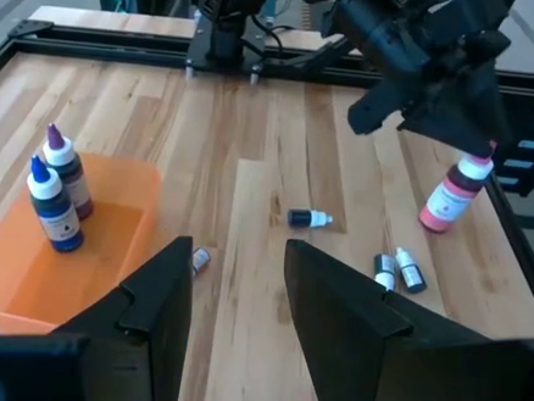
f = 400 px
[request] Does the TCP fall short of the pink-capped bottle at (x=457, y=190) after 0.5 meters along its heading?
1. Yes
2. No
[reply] 2.
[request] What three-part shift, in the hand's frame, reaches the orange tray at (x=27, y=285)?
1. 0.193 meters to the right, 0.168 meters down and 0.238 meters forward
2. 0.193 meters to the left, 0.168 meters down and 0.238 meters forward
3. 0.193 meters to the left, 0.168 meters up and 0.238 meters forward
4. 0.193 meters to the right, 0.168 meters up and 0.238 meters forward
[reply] 2.
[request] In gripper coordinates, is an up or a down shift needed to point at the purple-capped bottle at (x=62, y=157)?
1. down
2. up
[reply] 1.
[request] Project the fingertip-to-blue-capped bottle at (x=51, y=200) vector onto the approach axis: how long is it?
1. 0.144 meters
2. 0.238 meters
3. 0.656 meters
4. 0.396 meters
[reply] 2.
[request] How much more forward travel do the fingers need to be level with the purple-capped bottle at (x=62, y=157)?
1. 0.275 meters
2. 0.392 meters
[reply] 1.
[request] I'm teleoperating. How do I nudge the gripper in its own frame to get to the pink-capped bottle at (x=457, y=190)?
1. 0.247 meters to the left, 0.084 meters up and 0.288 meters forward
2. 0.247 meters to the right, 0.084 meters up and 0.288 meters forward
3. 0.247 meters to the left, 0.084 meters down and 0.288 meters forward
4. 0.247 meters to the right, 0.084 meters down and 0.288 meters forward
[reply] 4.
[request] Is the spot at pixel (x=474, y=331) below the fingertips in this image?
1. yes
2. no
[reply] 1.
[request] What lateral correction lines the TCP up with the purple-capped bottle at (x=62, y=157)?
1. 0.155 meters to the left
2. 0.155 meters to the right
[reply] 1.
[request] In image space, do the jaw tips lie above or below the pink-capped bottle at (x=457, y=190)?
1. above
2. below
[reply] 2.
